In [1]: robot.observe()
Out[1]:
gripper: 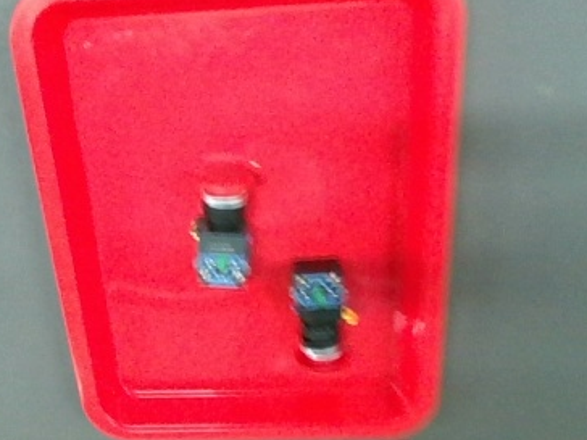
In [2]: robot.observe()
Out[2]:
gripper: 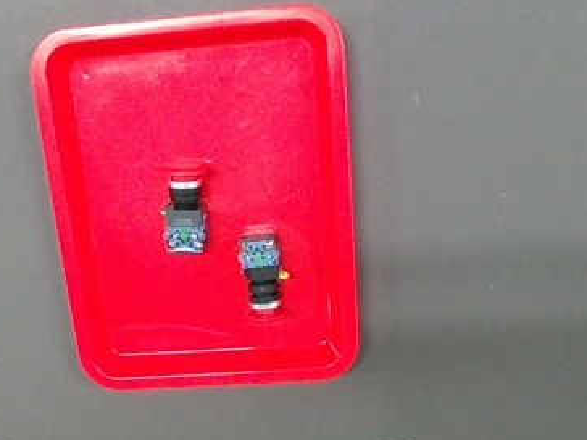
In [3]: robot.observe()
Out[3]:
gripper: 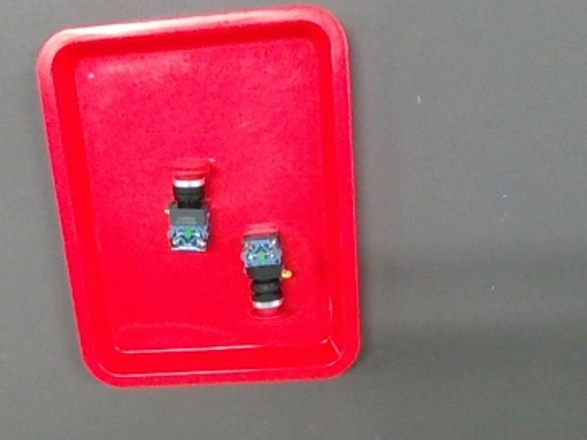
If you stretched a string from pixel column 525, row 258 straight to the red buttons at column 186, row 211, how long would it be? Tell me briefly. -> Around 0.312 m.
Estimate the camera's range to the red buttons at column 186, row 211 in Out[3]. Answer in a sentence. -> That's 0.550 m.
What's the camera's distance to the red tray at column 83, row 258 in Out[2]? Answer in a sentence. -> I'd estimate 0.574 m.
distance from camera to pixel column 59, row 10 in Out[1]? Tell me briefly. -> Around 0.372 m.
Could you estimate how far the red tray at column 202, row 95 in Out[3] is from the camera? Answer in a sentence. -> I'd say 0.558 m.
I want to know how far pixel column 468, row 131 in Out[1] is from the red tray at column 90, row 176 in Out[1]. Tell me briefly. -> Roughly 0.255 m in a straight line.
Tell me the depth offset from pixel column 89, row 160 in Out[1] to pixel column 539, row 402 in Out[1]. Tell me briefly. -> Just about 0.074 m.
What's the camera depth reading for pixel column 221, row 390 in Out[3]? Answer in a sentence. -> It's roughly 0.618 m from the lens.
